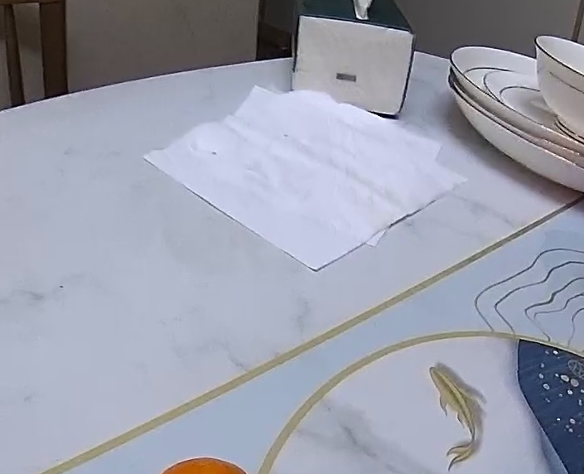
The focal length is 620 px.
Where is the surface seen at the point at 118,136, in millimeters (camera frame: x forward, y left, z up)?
(400, 112, 69)

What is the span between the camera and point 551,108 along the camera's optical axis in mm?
439

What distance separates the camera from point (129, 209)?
33.0cm

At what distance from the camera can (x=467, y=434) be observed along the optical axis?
23.5 centimetres

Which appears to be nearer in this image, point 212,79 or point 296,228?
point 296,228

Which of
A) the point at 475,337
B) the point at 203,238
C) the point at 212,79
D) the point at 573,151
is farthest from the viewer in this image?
the point at 212,79

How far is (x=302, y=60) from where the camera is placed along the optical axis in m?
0.460

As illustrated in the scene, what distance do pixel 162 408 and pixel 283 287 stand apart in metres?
0.092

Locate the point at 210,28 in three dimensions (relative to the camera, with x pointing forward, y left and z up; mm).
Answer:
(1277, 157, 451)

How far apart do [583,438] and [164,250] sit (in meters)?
0.218

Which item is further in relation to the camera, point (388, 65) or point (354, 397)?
point (388, 65)

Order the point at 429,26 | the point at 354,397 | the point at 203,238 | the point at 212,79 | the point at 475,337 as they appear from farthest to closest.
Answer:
the point at 429,26 > the point at 212,79 > the point at 203,238 > the point at 475,337 > the point at 354,397

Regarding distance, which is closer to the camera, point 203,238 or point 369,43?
point 203,238

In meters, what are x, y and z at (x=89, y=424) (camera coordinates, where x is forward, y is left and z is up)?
(0.211, 0.074, -0.068)

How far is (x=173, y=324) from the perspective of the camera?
0.857ft

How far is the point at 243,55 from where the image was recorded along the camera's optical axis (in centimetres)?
137.1

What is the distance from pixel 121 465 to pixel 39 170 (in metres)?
0.219

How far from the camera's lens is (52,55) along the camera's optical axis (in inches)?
36.96

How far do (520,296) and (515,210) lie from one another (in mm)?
94

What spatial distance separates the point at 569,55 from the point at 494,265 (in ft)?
0.768

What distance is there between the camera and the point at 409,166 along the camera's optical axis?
412 mm

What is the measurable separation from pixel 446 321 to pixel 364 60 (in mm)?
240

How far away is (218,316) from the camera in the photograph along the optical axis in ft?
0.887
